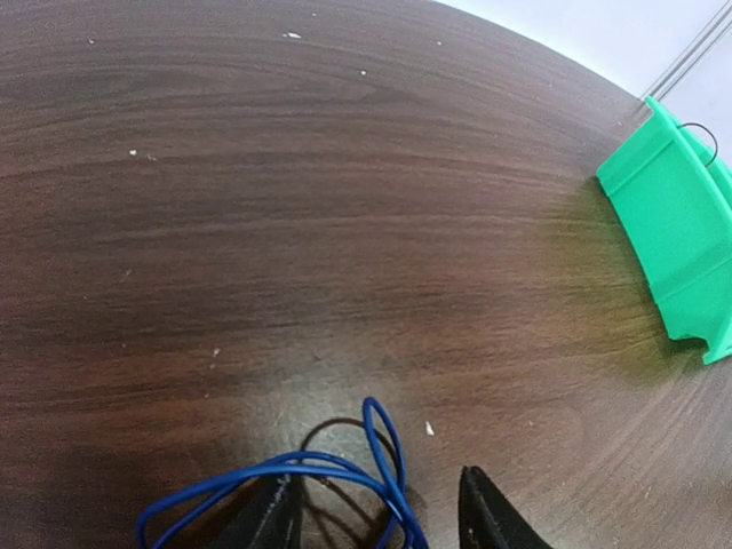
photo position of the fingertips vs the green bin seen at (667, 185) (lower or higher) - Lower.
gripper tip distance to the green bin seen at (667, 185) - 10.0 inches.
